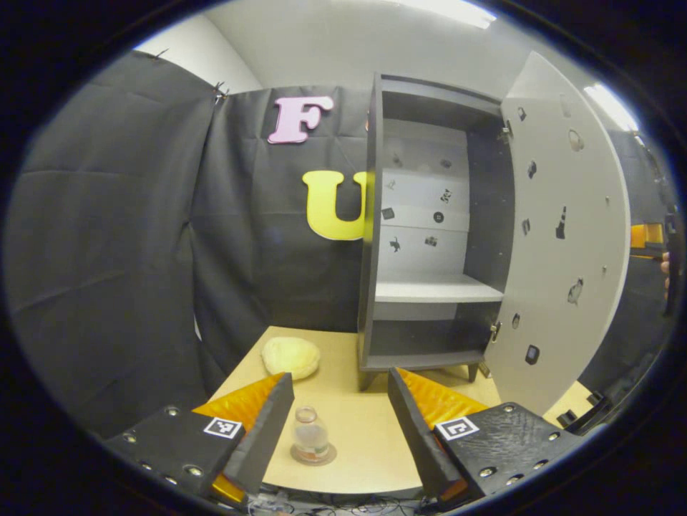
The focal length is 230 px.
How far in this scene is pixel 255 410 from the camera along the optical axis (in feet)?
0.282

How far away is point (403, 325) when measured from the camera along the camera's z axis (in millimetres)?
722

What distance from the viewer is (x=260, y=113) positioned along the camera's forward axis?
817 millimetres

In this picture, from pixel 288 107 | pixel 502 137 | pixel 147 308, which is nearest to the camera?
pixel 502 137

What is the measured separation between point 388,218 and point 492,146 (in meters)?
0.460

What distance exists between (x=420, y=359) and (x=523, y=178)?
23.49 inches

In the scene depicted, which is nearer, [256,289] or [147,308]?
[147,308]

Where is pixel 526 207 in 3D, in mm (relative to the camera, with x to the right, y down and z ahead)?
(443, -143, 410)

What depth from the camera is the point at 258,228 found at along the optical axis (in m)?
0.866

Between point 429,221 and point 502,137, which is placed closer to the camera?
point 502,137

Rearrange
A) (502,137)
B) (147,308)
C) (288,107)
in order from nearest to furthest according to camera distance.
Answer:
(502,137)
(147,308)
(288,107)

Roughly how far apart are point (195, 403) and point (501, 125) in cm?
172.1

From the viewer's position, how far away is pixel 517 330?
0.399m

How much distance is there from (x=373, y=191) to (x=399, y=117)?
1.529ft

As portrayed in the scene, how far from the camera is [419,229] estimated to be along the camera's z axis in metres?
0.748

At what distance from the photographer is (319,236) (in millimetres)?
875

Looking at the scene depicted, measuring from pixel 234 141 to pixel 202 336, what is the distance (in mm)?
1037

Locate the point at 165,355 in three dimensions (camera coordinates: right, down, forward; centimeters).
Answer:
(-71.3, 43.8, 62.4)

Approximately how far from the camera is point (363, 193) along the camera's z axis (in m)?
0.880

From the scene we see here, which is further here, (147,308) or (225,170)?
(225,170)

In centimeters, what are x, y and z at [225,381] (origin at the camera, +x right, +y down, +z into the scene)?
(-35.3, 41.7, 52.3)

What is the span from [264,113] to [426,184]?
0.813 m

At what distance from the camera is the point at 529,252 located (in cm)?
40.2
